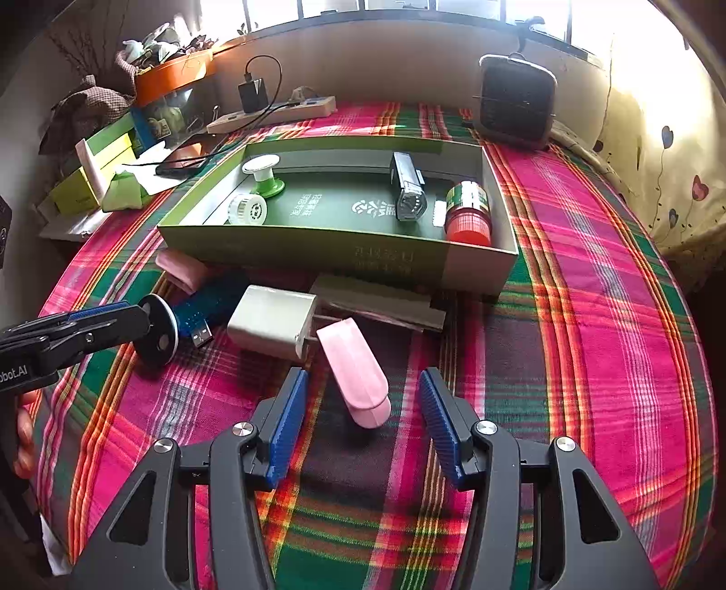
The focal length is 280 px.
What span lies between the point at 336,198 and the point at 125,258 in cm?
22.9

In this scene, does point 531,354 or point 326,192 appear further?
point 326,192

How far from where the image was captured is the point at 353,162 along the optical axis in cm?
24.7

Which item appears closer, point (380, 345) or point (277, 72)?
point (380, 345)

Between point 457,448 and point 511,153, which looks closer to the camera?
point 457,448

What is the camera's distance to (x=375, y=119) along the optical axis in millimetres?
374

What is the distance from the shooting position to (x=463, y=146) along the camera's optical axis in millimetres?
211

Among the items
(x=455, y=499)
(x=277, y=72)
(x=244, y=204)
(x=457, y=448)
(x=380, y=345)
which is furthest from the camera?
(x=277, y=72)

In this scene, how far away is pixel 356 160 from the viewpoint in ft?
0.803

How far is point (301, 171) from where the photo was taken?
257 mm

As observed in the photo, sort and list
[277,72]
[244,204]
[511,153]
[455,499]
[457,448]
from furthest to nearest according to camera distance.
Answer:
1. [277,72]
2. [511,153]
3. [244,204]
4. [455,499]
5. [457,448]

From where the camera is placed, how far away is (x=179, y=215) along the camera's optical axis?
0.185 m

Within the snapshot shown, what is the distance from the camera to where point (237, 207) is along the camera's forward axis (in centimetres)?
18.2

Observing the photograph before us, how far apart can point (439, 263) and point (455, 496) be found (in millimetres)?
114

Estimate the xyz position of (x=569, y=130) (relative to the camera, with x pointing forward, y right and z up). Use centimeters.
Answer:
(35.8, 42.0, 35.2)

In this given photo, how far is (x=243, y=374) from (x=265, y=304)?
0.039 m

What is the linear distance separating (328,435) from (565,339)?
0.141 m

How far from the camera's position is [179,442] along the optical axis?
0.361 ft

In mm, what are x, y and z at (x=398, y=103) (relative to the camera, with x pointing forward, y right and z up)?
(444, 74, 397)

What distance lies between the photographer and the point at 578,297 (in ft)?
0.488

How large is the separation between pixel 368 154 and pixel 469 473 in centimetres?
25.9

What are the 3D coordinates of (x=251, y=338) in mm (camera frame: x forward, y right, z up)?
(127, -53, -16)

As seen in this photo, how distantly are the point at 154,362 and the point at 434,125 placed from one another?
44.7 cm
